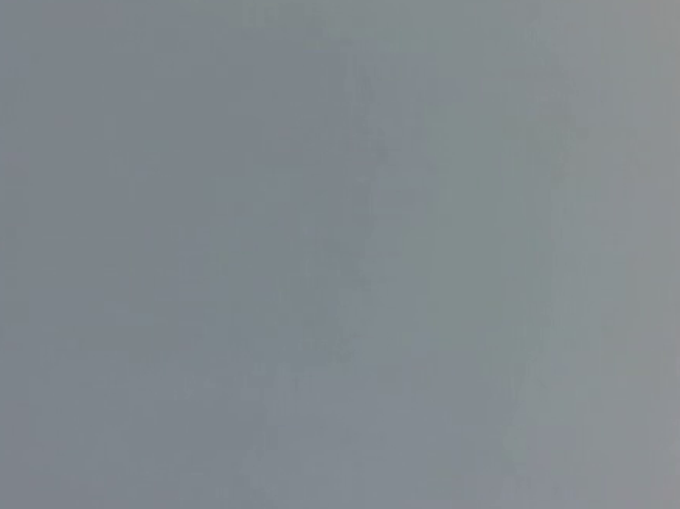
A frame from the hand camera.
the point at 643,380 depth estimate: 18.2in
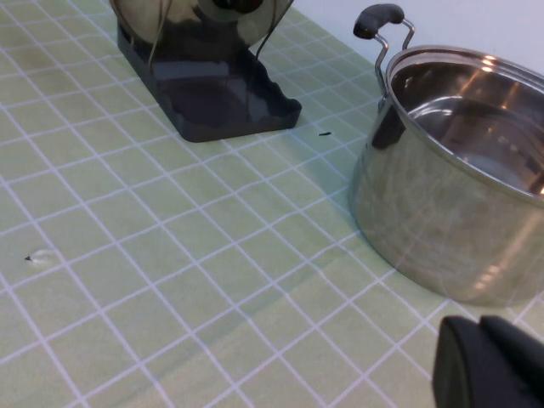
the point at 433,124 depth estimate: 20.6in
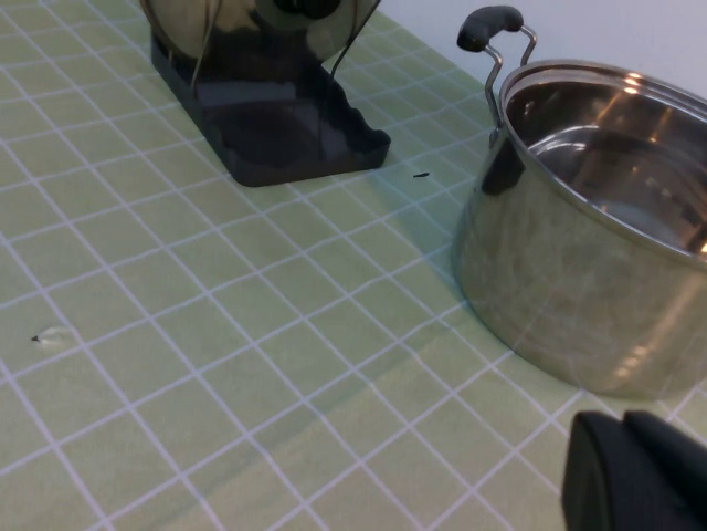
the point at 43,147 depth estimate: 19.3in
